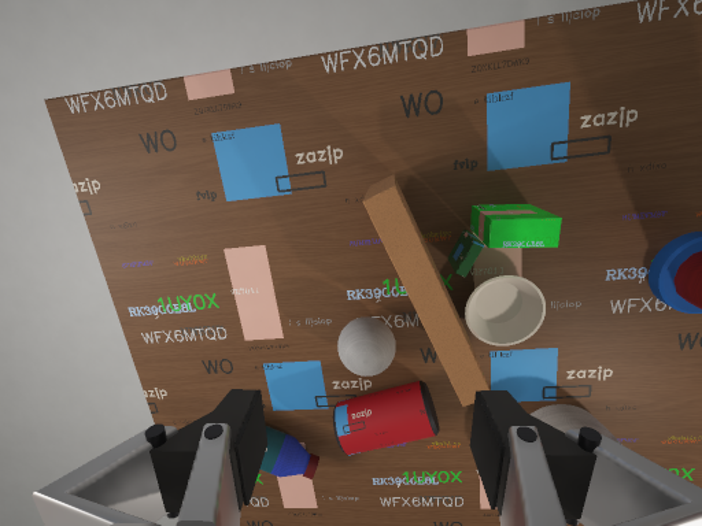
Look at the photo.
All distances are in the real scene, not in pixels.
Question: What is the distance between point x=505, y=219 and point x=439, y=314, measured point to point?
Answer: 104 mm

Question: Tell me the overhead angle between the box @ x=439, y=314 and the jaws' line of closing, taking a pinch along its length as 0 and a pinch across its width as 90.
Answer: 64°

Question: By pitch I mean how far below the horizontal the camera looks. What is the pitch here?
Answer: 71°

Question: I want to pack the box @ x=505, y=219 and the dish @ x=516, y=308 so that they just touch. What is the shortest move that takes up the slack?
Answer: 47 mm

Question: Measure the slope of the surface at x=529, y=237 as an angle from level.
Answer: 0°

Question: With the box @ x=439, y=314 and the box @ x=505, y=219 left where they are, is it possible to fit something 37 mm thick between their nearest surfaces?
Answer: yep

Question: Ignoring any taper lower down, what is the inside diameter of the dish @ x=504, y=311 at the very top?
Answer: 82 mm

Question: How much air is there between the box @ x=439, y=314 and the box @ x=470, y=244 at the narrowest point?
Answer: 16 mm

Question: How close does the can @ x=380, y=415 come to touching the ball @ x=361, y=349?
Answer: 38 mm

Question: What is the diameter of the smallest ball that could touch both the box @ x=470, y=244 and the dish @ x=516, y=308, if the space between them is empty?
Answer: 28 mm

